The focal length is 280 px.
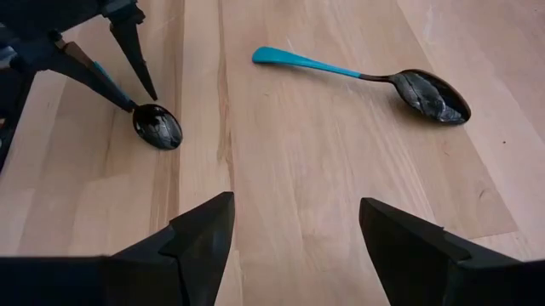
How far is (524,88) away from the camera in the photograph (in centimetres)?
22.0

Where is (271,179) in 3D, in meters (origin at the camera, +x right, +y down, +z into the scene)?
(-0.003, 0.020, 0.220)

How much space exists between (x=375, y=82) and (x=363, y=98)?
2.0cm

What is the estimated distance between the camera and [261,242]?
199 millimetres

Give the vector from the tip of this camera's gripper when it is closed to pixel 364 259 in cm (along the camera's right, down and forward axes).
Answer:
(4.9, 5.2, 7.5)

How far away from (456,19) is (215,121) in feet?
0.820

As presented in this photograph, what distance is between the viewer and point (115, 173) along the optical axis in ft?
0.803

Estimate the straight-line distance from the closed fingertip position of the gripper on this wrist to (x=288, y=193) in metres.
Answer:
0.104

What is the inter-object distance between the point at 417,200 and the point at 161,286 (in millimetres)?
190

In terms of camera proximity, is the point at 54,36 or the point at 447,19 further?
the point at 447,19

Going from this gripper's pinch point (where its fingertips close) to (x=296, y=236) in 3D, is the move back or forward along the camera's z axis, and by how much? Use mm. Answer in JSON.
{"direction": "forward", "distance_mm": 88}

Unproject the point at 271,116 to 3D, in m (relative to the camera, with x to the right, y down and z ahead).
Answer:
(-0.003, -0.034, 0.246)

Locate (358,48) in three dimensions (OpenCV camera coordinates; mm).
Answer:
(81, -103, 265)

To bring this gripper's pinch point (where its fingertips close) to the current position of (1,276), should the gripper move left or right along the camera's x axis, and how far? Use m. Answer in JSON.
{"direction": "left", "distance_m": 0.046}

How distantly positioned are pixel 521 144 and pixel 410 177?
0.084 meters

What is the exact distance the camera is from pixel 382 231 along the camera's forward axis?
87 millimetres

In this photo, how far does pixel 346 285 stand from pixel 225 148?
0.141 metres

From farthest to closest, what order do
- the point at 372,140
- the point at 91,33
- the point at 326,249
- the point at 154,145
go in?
the point at 91,33 → the point at 154,145 → the point at 372,140 → the point at 326,249

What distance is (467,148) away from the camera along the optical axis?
0.206 meters

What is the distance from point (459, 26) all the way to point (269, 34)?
0.183 meters

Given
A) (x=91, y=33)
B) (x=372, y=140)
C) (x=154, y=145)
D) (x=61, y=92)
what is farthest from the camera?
(x=91, y=33)

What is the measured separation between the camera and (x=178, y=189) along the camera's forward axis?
0.228 m

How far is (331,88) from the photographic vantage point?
0.817 feet

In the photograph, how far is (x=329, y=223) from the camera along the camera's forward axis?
19.8cm

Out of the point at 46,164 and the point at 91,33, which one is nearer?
the point at 46,164

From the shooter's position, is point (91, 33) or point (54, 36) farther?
point (91, 33)

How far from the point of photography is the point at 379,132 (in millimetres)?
223
